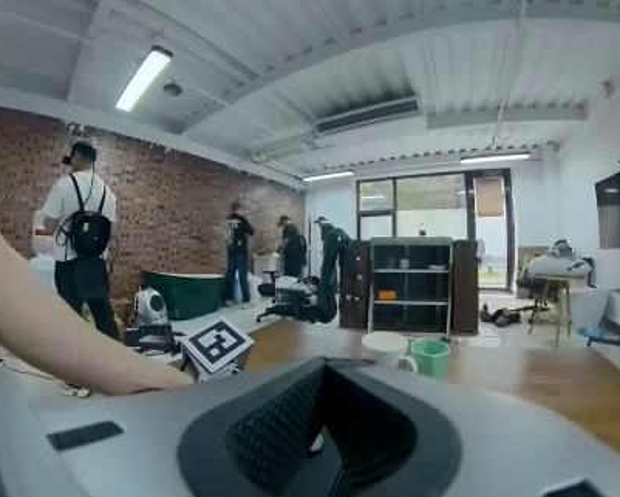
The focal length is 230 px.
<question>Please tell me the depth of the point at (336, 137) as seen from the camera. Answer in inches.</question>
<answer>I'd estimate 123.3 inches.</answer>
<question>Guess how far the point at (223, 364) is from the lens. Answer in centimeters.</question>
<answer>24.6 centimeters or so.</answer>
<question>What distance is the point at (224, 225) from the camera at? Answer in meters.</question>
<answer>Maybe 4.092 meters.</answer>
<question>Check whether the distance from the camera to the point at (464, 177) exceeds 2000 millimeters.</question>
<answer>yes</answer>
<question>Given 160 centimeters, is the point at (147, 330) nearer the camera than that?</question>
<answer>no</answer>
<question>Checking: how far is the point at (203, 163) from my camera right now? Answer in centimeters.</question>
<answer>The depth is 364.5 centimeters.</answer>
